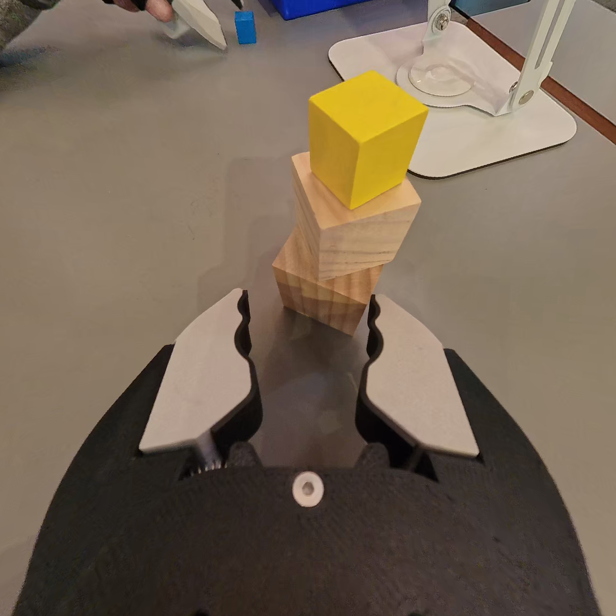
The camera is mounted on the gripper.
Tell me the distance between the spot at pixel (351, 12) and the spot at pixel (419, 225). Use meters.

0.339

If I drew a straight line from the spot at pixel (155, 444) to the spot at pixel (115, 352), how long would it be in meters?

0.136

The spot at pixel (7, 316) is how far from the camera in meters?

0.177

